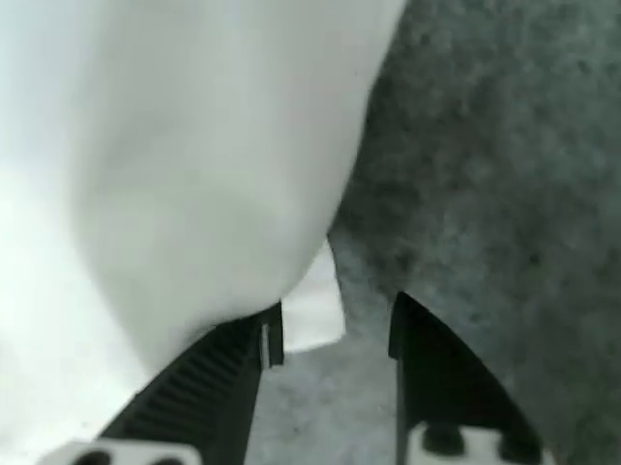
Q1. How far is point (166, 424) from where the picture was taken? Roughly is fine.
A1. The camera is separated from point (166, 424) by 8cm.

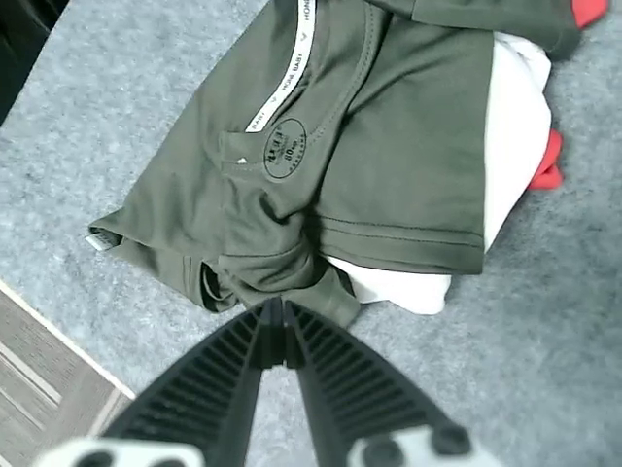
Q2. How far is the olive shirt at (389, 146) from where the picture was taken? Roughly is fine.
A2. The camera is separated from the olive shirt at (389, 146) by 19cm.

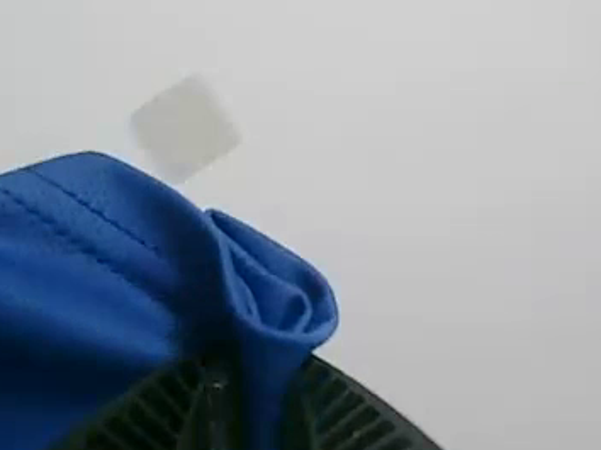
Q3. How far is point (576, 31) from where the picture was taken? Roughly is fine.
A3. The camera is separated from point (576, 31) by 37cm.

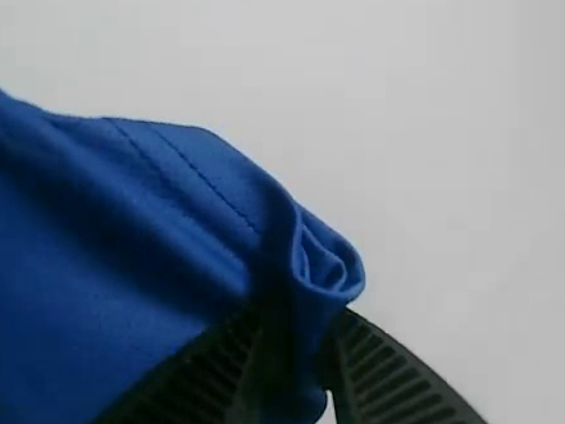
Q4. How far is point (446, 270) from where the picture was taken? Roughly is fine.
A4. The camera is separated from point (446, 270) by 60cm.

